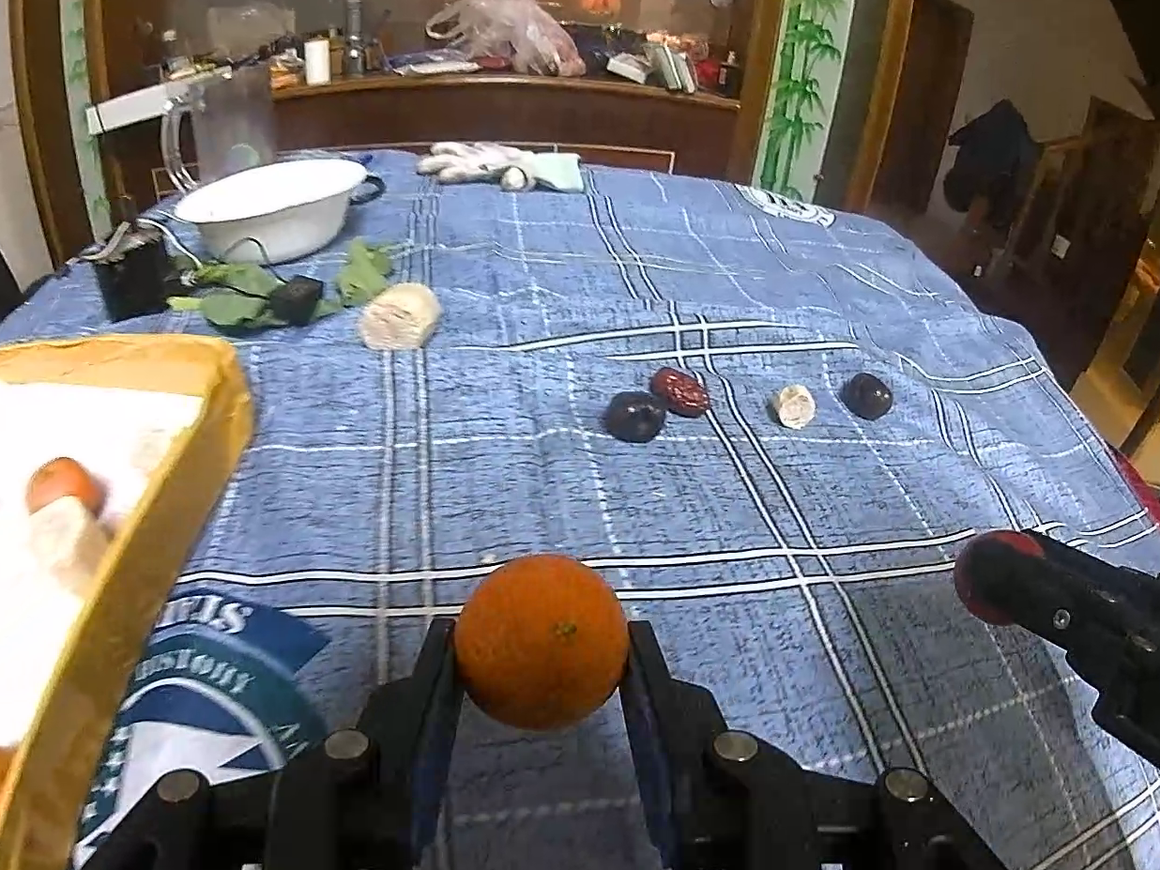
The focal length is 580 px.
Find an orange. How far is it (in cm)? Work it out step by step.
Position in the image: (539, 637)
Endpoints: (462, 682), (619, 603)
Apparent size = √((619 - 462)² + (682 - 603)²) = 176 px
Real size ≈ 3.3 cm
Depth = focal length × real size / apparent size = 580 × 3.3 / 176 = 10.9 cm
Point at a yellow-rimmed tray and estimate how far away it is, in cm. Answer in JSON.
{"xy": [127, 570], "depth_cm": 14.7}
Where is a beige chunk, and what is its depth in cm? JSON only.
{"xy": [404, 315], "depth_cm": 27.8}
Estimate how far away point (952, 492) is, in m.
0.249
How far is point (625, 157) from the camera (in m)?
0.840
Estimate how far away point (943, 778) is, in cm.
14.3
